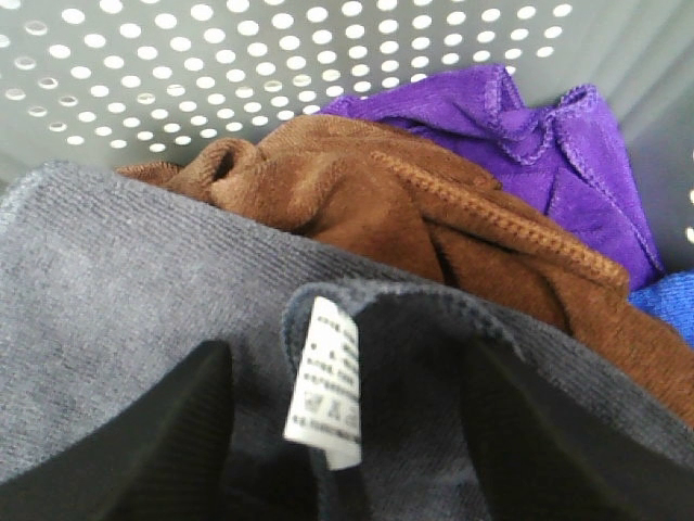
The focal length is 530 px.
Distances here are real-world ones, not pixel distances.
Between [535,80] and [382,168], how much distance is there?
2.92 inches

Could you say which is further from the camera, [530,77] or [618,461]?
[530,77]

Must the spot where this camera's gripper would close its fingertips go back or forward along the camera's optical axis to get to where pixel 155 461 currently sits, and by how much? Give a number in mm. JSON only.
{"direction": "back", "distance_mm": 46}

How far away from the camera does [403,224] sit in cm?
15.0

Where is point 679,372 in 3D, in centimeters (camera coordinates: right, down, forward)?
(8.1, 3.3, 13.1)

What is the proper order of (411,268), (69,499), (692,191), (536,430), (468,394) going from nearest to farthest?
(69,499) → (536,430) → (468,394) → (411,268) → (692,191)

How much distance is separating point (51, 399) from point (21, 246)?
0.121ft

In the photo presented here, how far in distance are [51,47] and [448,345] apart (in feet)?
0.416

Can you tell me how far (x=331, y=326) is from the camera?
0.346 ft

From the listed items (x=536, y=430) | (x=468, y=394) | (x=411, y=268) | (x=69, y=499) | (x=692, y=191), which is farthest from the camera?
(x=692, y=191)

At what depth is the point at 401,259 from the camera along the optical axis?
0.484 ft

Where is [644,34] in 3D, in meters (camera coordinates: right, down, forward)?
(0.091, -0.061, 0.164)

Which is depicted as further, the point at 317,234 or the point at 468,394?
the point at 317,234

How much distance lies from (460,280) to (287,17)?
87mm

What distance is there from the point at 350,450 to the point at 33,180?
0.092 metres

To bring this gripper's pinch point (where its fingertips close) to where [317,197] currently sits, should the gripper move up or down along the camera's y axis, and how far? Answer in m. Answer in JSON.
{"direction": "up", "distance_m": 0.043}

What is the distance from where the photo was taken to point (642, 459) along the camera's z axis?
7.3 centimetres

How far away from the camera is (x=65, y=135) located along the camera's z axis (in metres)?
0.178

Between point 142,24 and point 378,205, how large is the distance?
3.08 inches

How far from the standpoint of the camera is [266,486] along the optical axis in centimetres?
12.2

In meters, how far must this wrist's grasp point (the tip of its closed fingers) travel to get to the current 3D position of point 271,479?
0.029

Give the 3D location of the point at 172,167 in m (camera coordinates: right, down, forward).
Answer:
(-0.063, -0.025, 0.196)

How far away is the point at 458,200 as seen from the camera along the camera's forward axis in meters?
0.153

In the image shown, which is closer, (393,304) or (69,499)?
(69,499)

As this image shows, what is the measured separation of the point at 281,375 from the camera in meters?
0.125

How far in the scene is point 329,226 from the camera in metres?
0.150

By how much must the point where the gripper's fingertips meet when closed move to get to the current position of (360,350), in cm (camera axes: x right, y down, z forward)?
(0.4, -0.7, -0.4)
